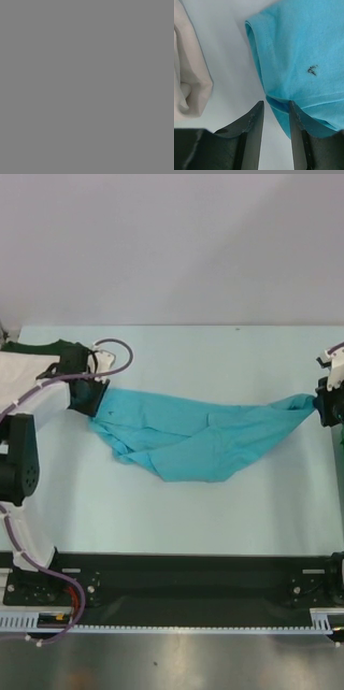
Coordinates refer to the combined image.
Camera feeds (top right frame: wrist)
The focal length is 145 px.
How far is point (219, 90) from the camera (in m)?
0.19
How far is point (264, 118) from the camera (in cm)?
19.5
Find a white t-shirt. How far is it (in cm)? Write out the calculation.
Pixel: (176, 71)
Edge pixels: (185, 11), (185, 118)
Size in the image = 118 - 11 = 107 px
Physical size ~ 12.0 cm
Distance = focal length * physical size / size in the image = 145 * 12.0 / 107 = 16.3 cm
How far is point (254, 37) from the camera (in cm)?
14.7
